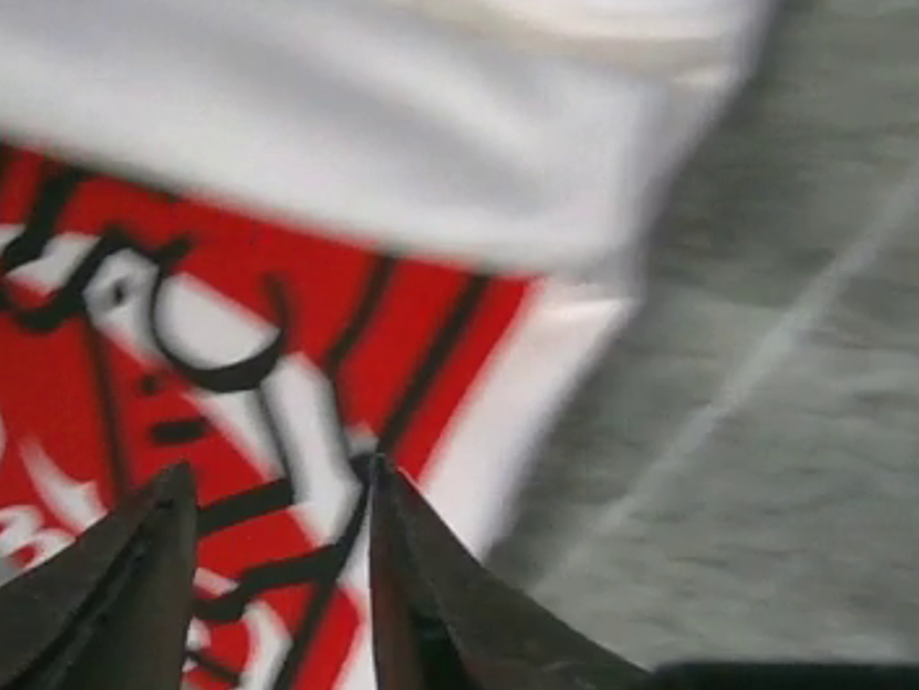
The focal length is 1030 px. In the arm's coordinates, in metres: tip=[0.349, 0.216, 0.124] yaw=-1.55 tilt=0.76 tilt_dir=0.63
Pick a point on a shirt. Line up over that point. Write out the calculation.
Shirt: pixel (246, 87)
Spot straight below the gripper: (483, 358)
Offset right in the picture ≈ -0.041 m
Offset up in the picture ≈ 0.057 m
Picture right, in the arm's axes = (cos(yaw), sin(yaw)) = (cos(-1.55), sin(-1.55)) = (0.021, -1.000)
Picture up, in the arm's axes = (-sin(yaw), cos(yaw)) = (1.000, 0.021)
Move = offset right × picture right + offset up × picture up = -0.041 × (0.021, -1.000) + 0.057 × (1.000, 0.021) = (0.056, 0.042) m
New position = tip + move = (0.349, 0.216) + (0.056, 0.042) = (0.405, 0.258) m
Distance to move = √(0.056² + 0.042²) = 0.070 m
Lined up before moving (within 0.02 m)? 0.070 ≥ 0.02, so no
